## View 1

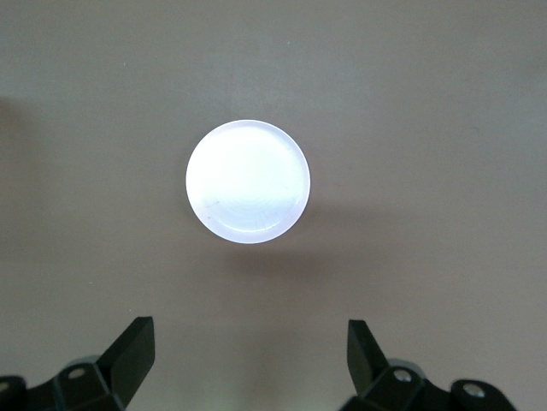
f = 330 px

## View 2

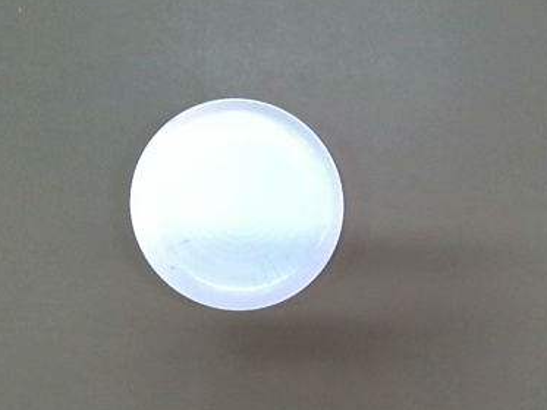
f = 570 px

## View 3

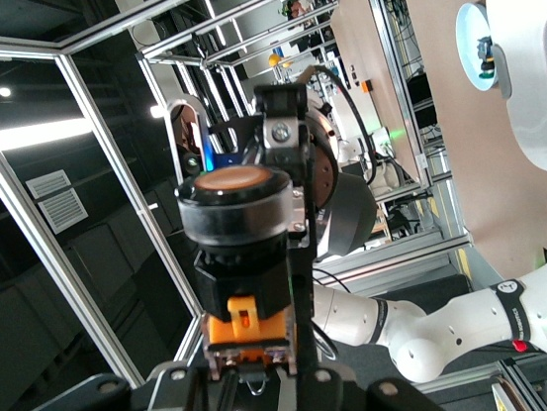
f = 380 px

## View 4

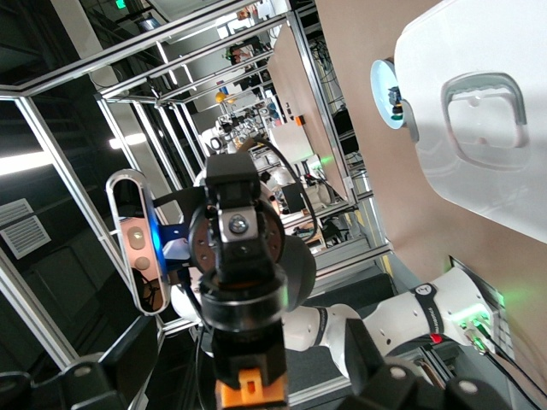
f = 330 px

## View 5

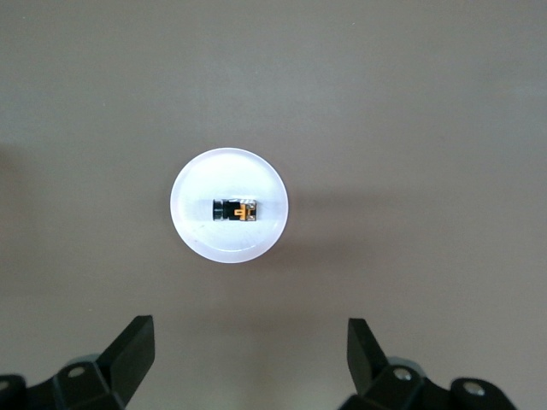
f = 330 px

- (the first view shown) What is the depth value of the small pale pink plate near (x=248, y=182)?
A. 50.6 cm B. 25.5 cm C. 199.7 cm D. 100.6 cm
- A. 50.6 cm
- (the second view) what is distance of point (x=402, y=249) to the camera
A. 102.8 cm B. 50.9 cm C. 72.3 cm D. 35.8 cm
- B. 50.9 cm
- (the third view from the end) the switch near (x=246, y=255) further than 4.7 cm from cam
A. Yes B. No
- A. Yes
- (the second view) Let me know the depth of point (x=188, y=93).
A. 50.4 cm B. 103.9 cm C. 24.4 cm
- A. 50.4 cm
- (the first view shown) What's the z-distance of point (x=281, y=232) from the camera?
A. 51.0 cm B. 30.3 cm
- A. 51.0 cm
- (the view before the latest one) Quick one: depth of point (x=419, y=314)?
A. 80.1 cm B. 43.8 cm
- A. 80.1 cm
